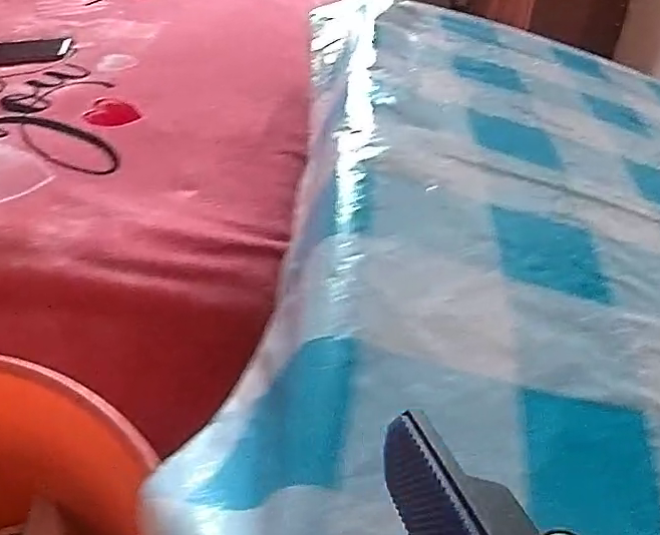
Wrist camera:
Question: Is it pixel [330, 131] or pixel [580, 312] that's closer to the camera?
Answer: Pixel [580, 312]

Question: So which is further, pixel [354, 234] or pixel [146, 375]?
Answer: Pixel [146, 375]

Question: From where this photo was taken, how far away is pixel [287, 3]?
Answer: Roughly 816 mm

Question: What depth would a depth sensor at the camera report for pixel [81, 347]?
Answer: Roughly 326 mm

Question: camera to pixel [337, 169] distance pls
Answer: Roughly 284 mm

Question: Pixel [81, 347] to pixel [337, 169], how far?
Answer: Roughly 175 mm

